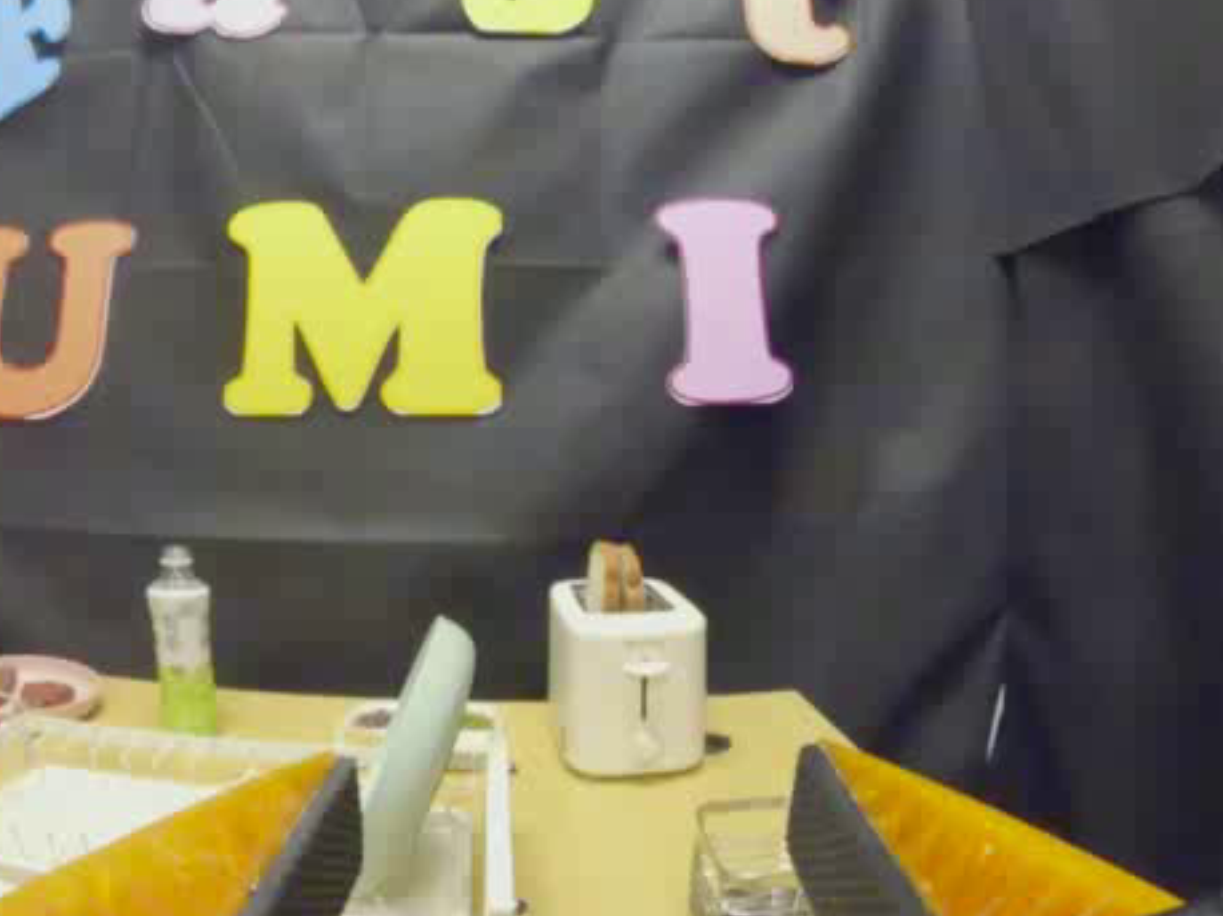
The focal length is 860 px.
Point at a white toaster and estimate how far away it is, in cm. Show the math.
Position in the image: (626, 674)
Endpoints: (551, 679), (703, 674)
Span in pixels = √((703 − 551)² + (679 − 674)²) = 152 px
True span ≈ 12.9 cm
Distance from the camera = focal length × true span / span in pixels = 860 × 12.9 / 152 = 73.0 cm
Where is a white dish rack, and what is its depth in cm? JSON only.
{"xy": [108, 794], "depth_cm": 52.6}
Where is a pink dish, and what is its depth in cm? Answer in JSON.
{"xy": [14, 690], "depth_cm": 73.6}
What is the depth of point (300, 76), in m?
1.067
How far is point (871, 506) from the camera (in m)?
1.084
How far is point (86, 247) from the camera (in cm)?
100.0
